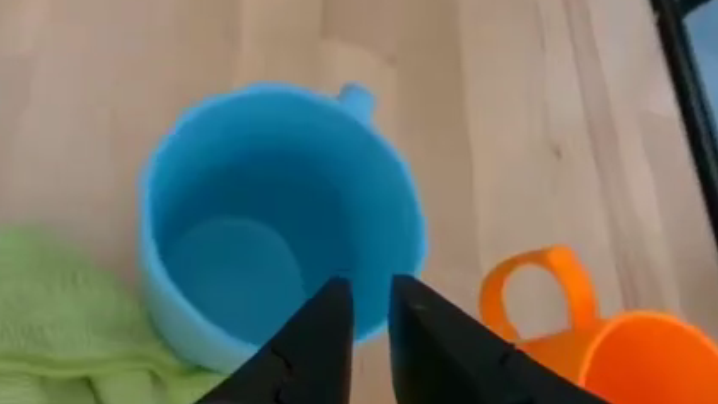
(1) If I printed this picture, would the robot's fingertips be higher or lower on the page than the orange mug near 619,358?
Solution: The robot's fingertips are higher in the picture.
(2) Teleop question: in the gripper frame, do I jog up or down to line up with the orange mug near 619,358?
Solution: It's down.
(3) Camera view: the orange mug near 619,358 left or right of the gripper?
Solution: Right, no doubt.
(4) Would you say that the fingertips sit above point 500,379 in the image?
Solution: Yes.
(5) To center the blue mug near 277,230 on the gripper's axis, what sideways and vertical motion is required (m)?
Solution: Go 0.029 m to the left and 0.043 m down.
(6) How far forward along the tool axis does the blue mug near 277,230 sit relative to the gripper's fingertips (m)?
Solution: Estimated 0.135 m.
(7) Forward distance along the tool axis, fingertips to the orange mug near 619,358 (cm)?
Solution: About 9.2 cm.
